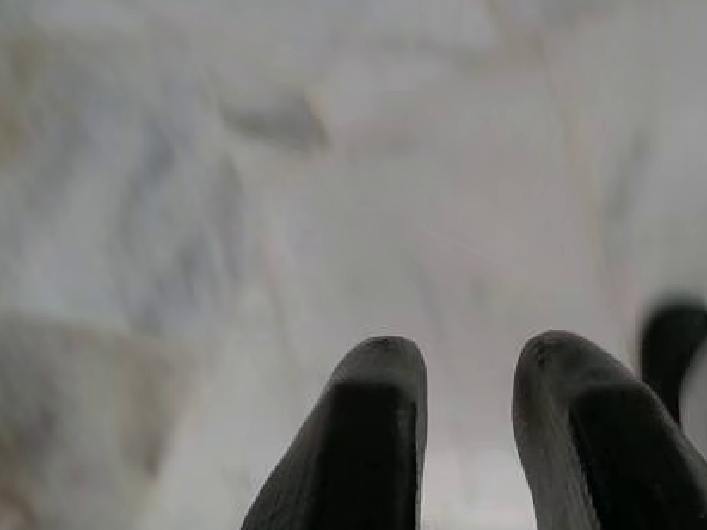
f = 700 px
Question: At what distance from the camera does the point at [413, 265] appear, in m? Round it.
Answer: 0.70 m

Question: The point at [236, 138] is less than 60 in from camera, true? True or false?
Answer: true

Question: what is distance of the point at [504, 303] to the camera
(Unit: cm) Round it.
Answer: 67 cm

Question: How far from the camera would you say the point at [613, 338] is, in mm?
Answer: 629 mm

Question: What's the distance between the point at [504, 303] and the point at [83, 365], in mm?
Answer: 516 mm

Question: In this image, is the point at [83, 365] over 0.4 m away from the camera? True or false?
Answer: true

